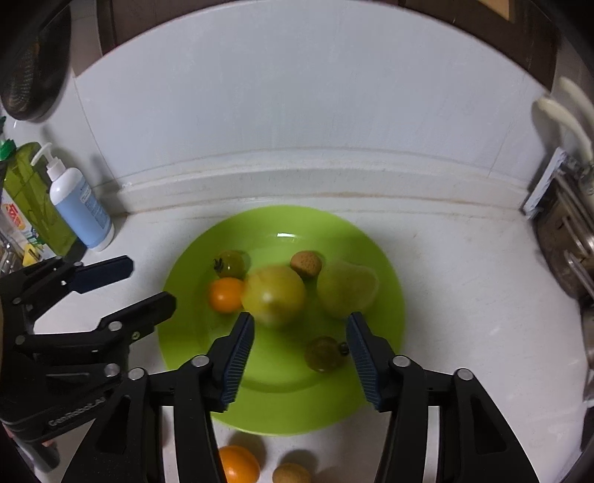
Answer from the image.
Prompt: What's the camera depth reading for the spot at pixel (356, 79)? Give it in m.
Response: 0.179

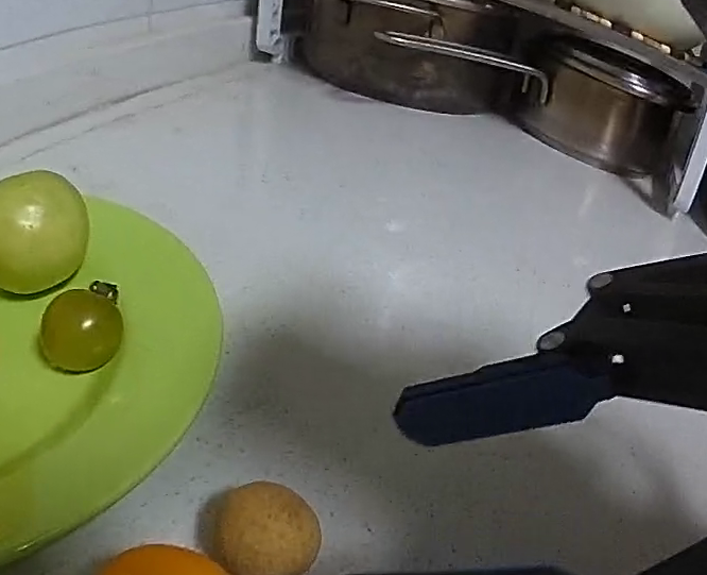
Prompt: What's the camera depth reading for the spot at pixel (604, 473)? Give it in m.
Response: 0.236

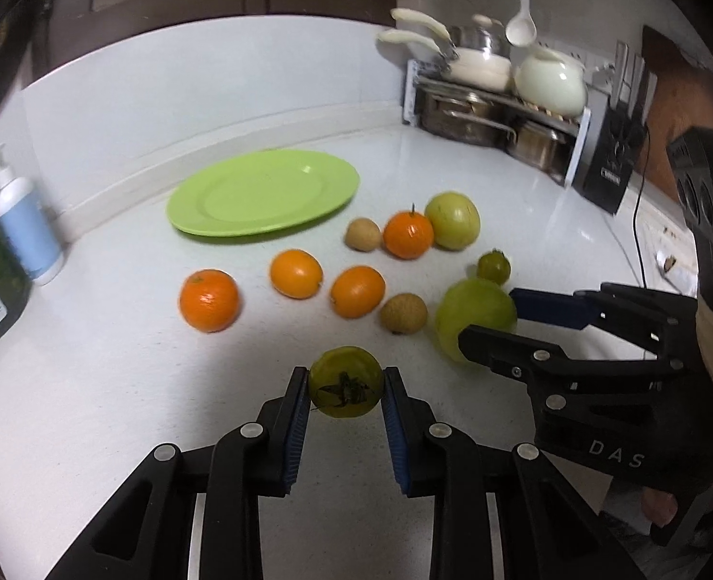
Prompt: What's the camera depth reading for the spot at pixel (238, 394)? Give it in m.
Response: 0.149

